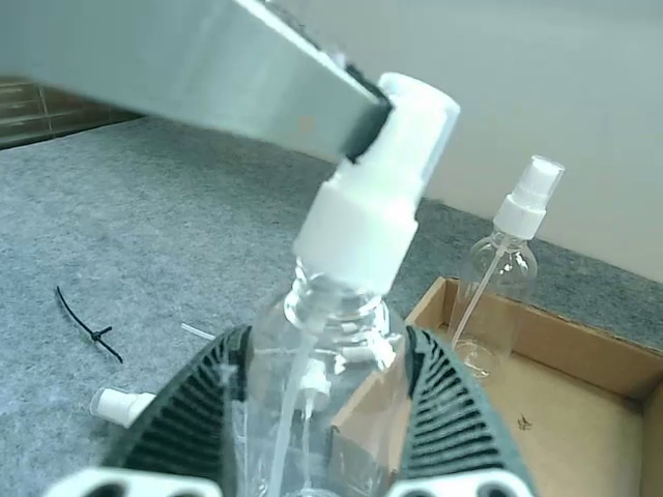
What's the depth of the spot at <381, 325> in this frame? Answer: Close to 109 mm.
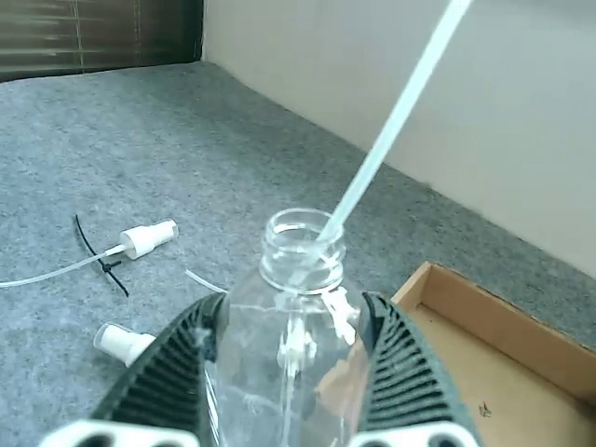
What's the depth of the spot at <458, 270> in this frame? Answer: Close to 387 mm.
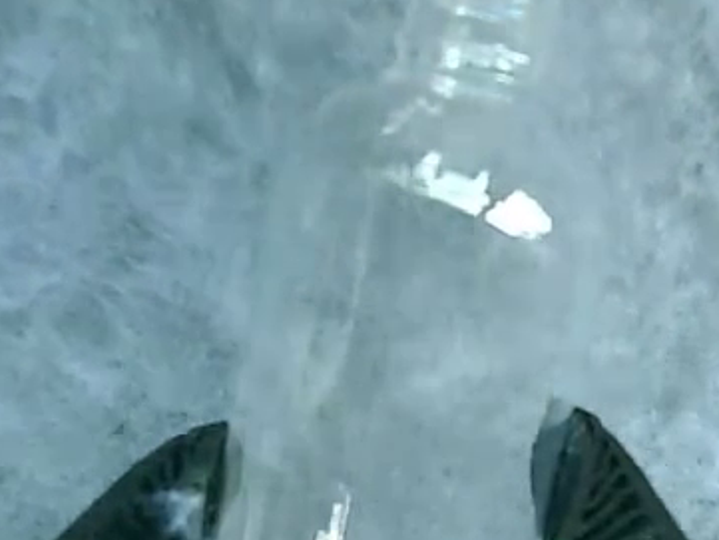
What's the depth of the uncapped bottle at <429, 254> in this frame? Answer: Close to 129 mm.
